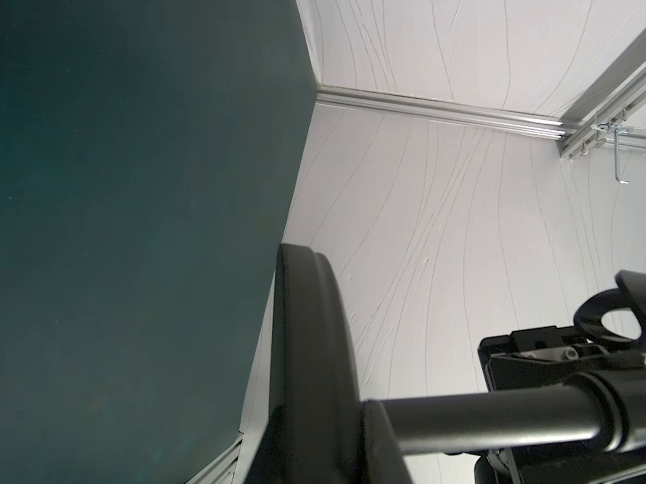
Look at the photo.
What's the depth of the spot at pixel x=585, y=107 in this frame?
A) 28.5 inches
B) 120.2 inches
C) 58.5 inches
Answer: A) 28.5 inches
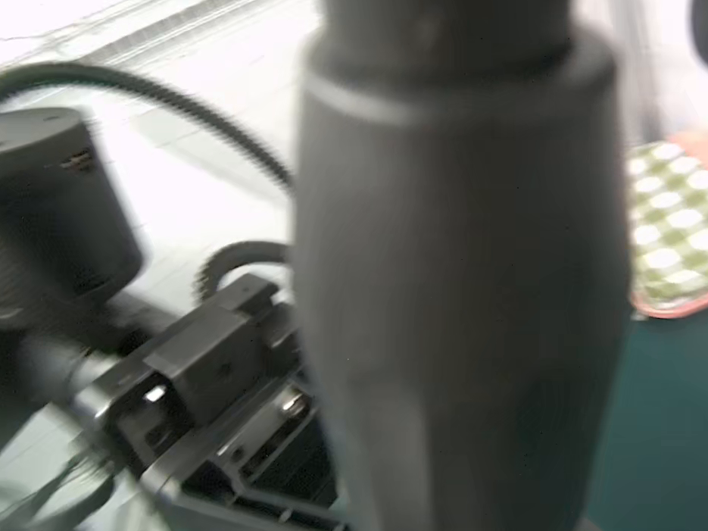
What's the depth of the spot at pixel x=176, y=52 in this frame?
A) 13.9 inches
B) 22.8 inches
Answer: B) 22.8 inches
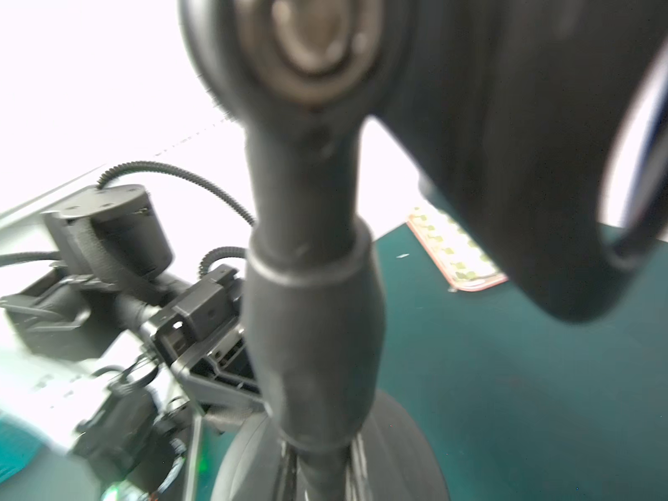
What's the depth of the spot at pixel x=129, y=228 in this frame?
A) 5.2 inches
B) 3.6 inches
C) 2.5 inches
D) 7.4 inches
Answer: D) 7.4 inches
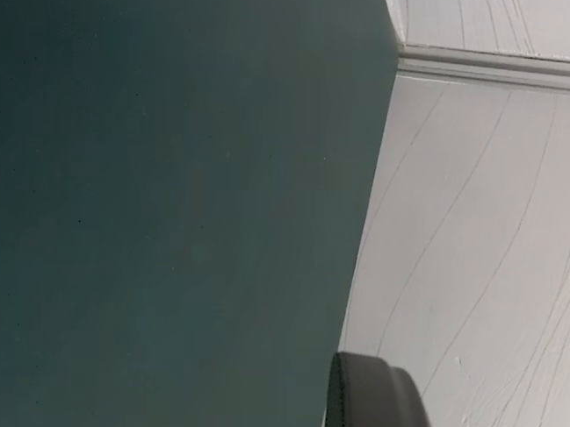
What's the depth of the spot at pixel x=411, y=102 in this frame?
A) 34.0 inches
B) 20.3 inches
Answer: A) 34.0 inches
